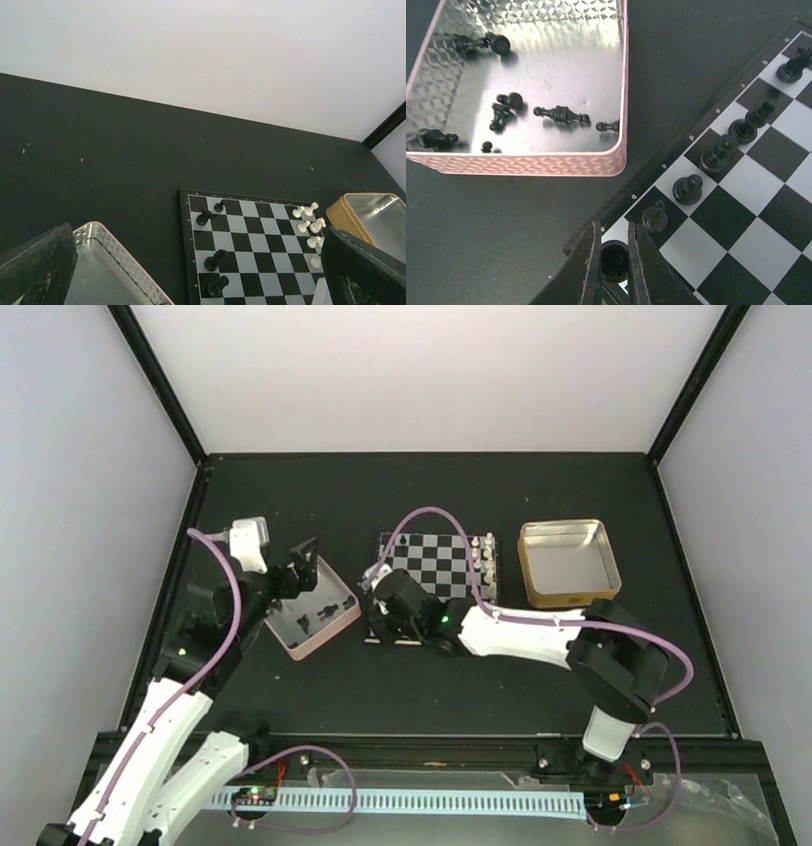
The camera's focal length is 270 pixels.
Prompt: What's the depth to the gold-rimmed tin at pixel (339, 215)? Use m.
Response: 0.531 metres

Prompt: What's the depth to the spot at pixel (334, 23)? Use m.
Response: 0.591 metres

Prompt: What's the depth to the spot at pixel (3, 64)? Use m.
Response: 0.532 metres

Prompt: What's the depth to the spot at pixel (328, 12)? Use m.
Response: 0.570 metres

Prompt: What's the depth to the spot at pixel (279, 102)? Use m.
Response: 0.734 metres

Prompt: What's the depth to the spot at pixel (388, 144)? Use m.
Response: 0.866 metres

